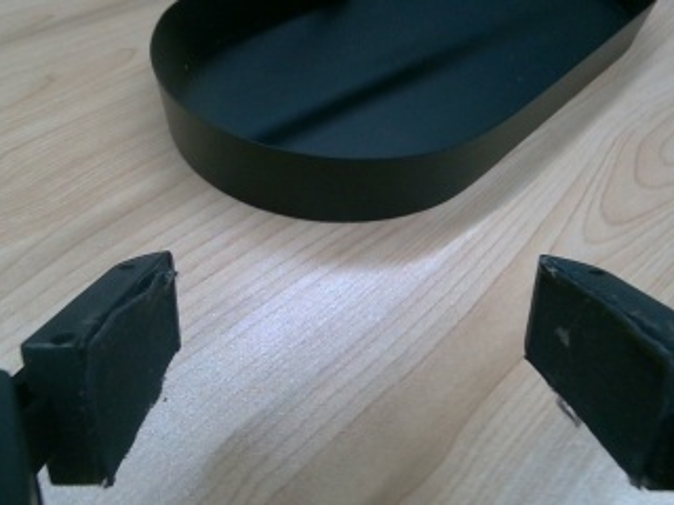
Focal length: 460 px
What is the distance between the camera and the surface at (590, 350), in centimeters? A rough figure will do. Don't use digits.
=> Eight centimetres.
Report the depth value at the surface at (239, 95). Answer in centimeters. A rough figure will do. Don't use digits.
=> Twenty-one centimetres.
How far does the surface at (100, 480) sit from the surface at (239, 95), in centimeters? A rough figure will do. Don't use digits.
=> Eighteen centimetres.
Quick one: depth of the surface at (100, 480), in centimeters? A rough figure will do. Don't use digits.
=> Seven centimetres.
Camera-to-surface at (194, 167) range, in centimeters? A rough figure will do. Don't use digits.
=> Eighteen centimetres.
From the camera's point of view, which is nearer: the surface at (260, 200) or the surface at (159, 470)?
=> The surface at (159, 470).
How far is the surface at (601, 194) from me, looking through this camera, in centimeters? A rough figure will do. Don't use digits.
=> Nineteen centimetres.
